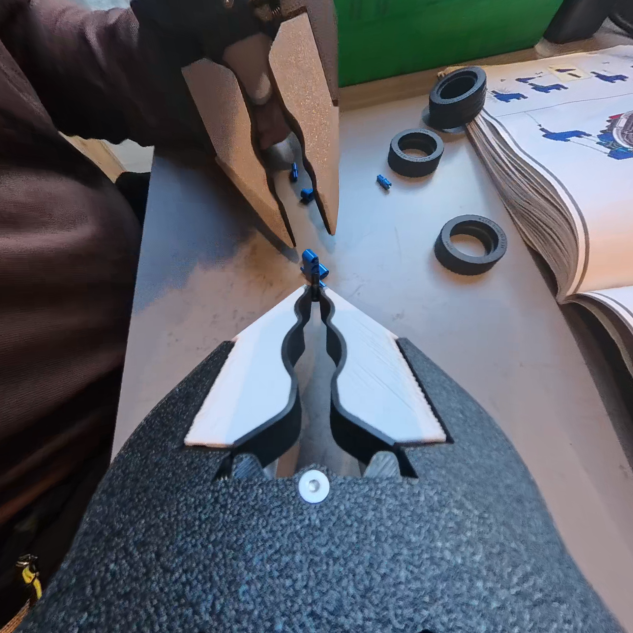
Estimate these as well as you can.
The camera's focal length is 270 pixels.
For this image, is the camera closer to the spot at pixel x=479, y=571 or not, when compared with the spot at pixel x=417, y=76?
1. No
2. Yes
2
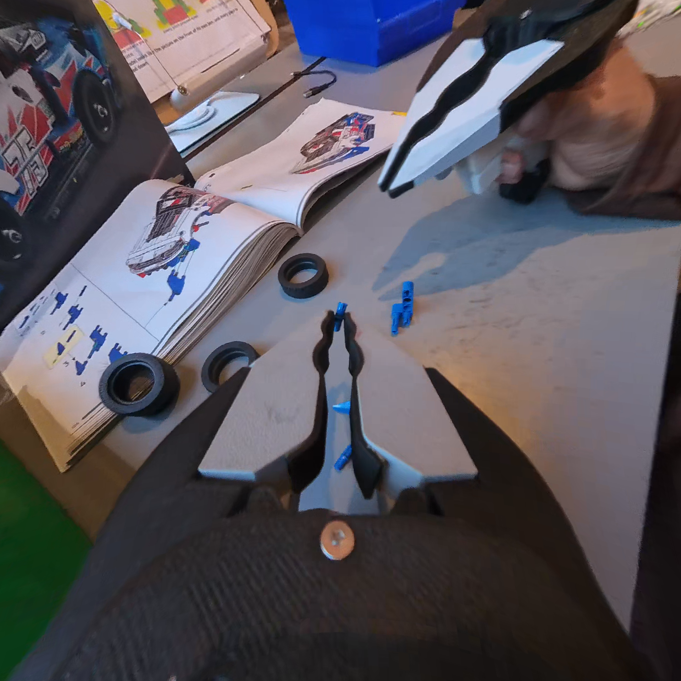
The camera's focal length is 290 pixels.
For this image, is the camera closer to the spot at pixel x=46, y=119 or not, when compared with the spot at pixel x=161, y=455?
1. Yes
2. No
2
